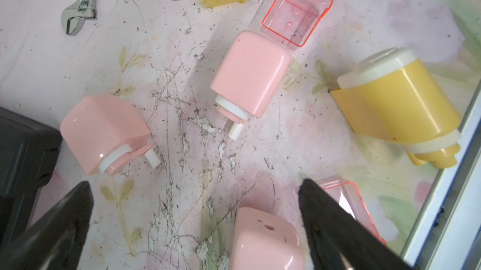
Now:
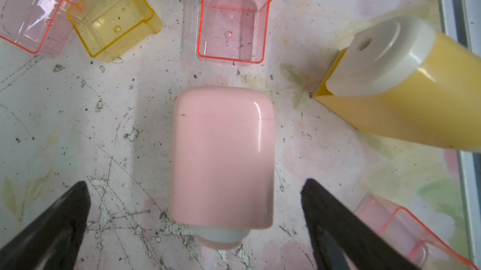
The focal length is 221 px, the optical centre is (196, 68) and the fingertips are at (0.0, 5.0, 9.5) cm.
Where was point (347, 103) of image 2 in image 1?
[347, 96]
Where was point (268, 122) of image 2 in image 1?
[282, 65]
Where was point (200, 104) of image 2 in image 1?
[250, 39]
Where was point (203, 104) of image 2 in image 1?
[252, 39]
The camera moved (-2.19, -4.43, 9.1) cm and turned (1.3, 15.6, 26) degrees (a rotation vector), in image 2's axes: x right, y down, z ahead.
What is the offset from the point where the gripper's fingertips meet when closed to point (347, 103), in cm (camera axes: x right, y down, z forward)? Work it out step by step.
In image 1: (347, 96)
Lens distortion: small
Corrected for the turn = (347, 96) rotated by (-1.3, -15.6, -26) degrees = (271, 49)
Disparity in x = 271 - 347 = -76 px
Pixels from centre = 271 - 196 = 75 px
Depth = (focal length × move right - pixels from centre × move ahead) / disparity = (221 × (-2.19) - 75 × 9.1) / (-76) = (-483.99 - 682.5) / (-76) = -1166.49 / (-76) = 15.3 cm
Right of the camera ≈ 10.5 cm
Down from the camera ≈ 2.3 cm
From the fingertips = (right, down, depth) - fingertips = (10.5, 2.3, 15.3) - (0.0, 5.0, 9.5) = (10.5, -2.7, 5.8) cm
Between the fingers? no
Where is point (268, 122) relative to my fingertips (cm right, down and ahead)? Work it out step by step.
In image 1: (282, 65)
Lens distortion: small
Corrected for the turn = (282, 65) rotated by (-1.3, -15.6, -26) degrees = (212, 48)
Disparity in y = 48 - 122 = -74 px
Pixels from centre = 48 - 68 = -20 px
Depth = (focal length × move down - pixels from centre × move ahead) / disparity = (221 × (-4.43) - (-20) × 9.1) / (-74) = (-979.03 - (-182)) / (-74) = -797.03 / (-74) = 10.8 cm
Right of the camera = (x - centre x) × depth / focal length = (268 - 196) × 10.8 / 221 = 3.5 cm
Down from the camera = (y - centre y) × depth / focal length = (122 - 68) × 10.8 / 221 = 2.6 cm
From the fingertips = (right, down, depth) - fingertips = (3.5, 2.6, 10.8) - (0.0, 5.0, 9.5) = (3.5, -2.4, 1.3) cm
Between the fingers? no
